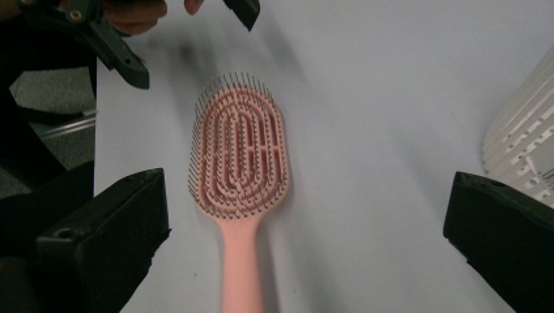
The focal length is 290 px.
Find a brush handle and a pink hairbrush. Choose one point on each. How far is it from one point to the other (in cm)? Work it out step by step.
Brush handle: pixel (243, 296), depth ≈ 15.9 cm
Pink hairbrush: pixel (239, 179), depth ≈ 20.5 cm
Gap in the image plane ≈ 6.3 cm
Depth gap = 20.5 - 15.9 = 4.6 cm
Distance = √(gap in the image plane² + depth gap²) = √(6.3² + 4.6²) = 7.8 cm
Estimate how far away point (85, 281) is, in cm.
4.9
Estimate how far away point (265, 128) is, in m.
0.230
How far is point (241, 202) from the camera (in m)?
0.193
